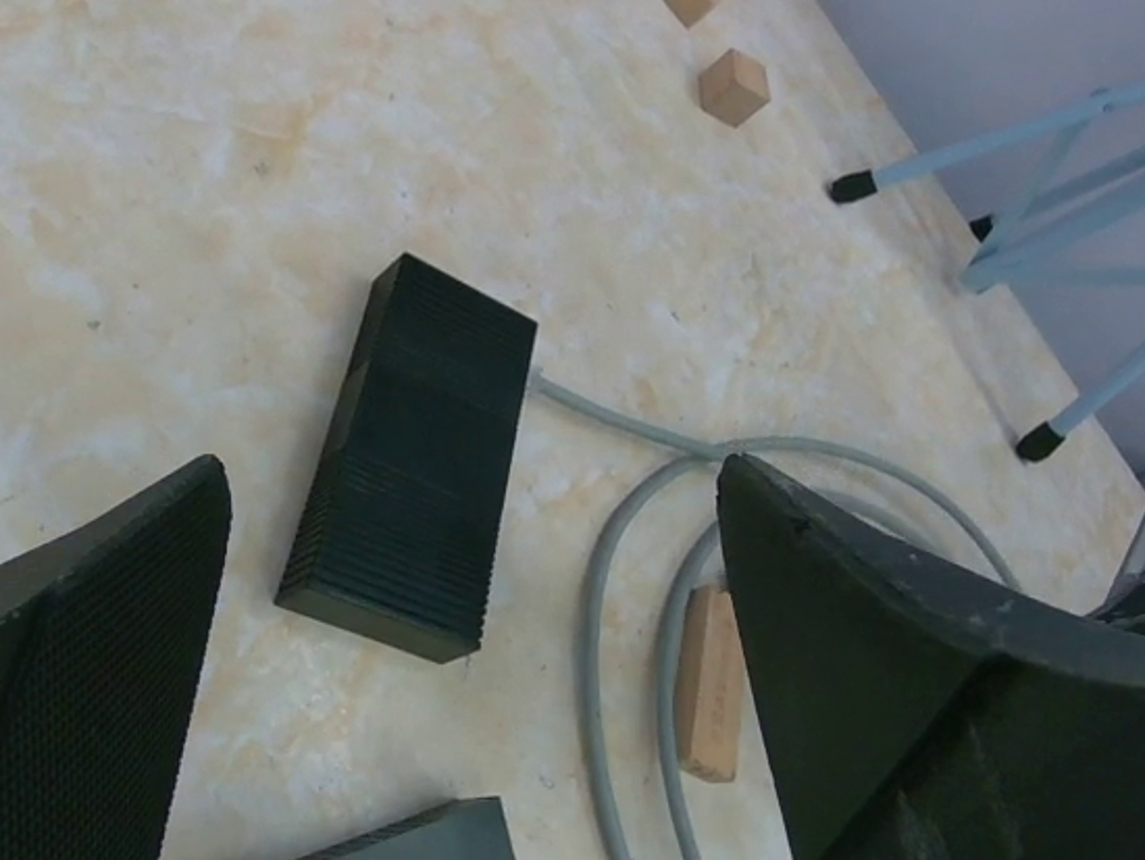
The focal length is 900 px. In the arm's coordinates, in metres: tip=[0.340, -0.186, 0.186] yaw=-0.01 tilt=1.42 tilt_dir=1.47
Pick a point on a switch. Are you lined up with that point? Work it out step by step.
Switch: at (411, 457)
Spot straight below the gripper: (200, 668)
Offset right in the picture ≈ 0.056 m
Offset up in the picture ≈ 0.074 m
Picture right, in the arm's axes = (cos(yaw), sin(yaw)) = (cos(-0.01), sin(-0.01)) = (1.000, -0.010)
Picture up, in the arm's axes = (-sin(yaw), cos(yaw)) = (0.010, 1.000)
Move = offset right × picture right + offset up × picture up = 0.056 × (1.000, -0.010) + 0.074 × (0.010, 1.000) = (0.057, 0.073) m
New position = tip + move = (0.340, -0.186) + (0.057, 0.073) = (0.397, -0.113) m
Distance to move = √(0.057² + 0.073²) = 0.093 m
Lined up (within 0.02 m)? 0.093 ≥ 0.02, so no
